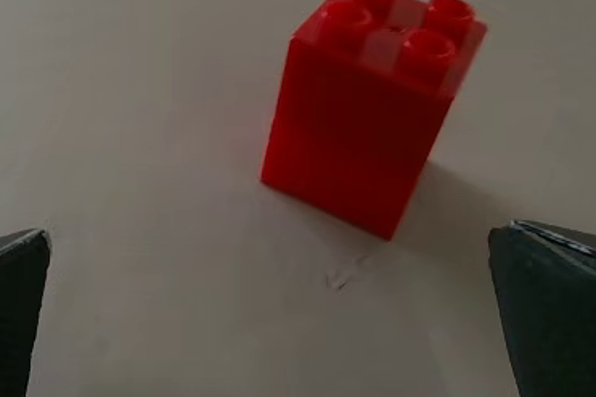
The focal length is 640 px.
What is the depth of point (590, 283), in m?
0.073
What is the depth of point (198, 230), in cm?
13.9
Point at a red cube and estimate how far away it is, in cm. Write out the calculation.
Pixel: (371, 102)
Endpoints: (287, 58), (440, 128)
Apparent span = √((440 − 287)² + (128 − 58)²) = 168 px
Real span ≈ 3.3 cm
Distance from the camera = focal length × real span / apparent span = 640 × 3.3 / 168 = 12.6 cm
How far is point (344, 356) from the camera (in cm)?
12.0
